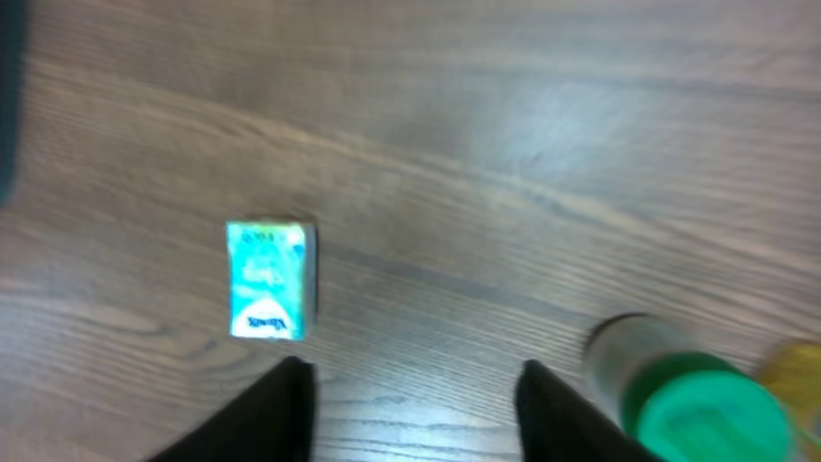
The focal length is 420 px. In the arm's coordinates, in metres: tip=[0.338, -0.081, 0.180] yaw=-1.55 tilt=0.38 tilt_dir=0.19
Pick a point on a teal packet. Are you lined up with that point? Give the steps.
Teal packet: pixel (272, 248)
Where the gripper would land: (429, 259)
Error right in the image ≈ -0.093 m
Error up in the image ≈ 0.010 m
Image right, in the arm's axes = (cos(yaw), sin(yaw)) = (cos(-1.55), sin(-1.55)) = (0.021, -1.000)
Image up, in the arm's axes = (-sin(yaw), cos(yaw)) = (1.000, 0.021)
Move = error right · image right + error up · image up = -0.093 · (0.021, -1.000) + 0.010 · (1.000, 0.021) = (0.008, 0.093) m
Goal = tip + move = (0.338, -0.081) + (0.008, 0.093) = (0.346, 0.012) m
Length of the move = √(0.008² + 0.093²) = 0.093 m
Lined up (within 0.02 m)? 0.093 ≥ 0.02, so no
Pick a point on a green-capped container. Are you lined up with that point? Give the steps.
Green-capped container: pixel (683, 402)
Where the gripper would land: (429, 259)
Error right in the image ≈ 0.118 m
Error up in the image ≈ -0.051 m
Image right, in the arm's axes = (cos(yaw), sin(yaw)) = (cos(-1.55), sin(-1.55)) = (0.021, -1.000)
Image up, in the arm's axes = (-sin(yaw), cos(yaw)) = (1.000, 0.021)
Move = error right · image right + error up · image up = 0.118 · (0.021, -1.000) + (-0.051) · (1.000, 0.021) = (-0.049, -0.119) m
Goal = tip + move = (0.338, -0.081) + (-0.049, -0.119) = (0.289, -0.200) m
Length of the move = √((-0.049)² + (-0.119)²) = 0.129 m
Lined up (within 0.02 m)? 0.129 ≥ 0.02, so no
